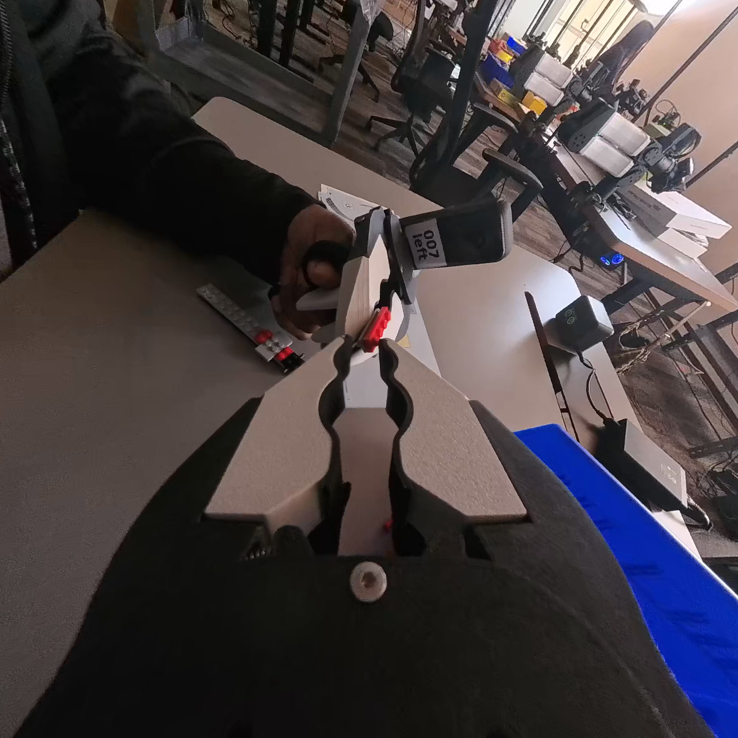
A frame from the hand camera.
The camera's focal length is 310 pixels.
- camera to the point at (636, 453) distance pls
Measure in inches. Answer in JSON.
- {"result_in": 15.7}
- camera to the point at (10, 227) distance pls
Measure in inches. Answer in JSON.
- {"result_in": 9.2}
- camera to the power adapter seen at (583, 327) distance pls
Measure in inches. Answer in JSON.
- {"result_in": 19.5}
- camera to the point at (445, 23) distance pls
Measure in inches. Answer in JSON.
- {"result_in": 113.5}
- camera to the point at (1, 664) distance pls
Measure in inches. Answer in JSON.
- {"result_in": 5.8}
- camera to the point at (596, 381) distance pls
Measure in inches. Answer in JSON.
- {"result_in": 19.8}
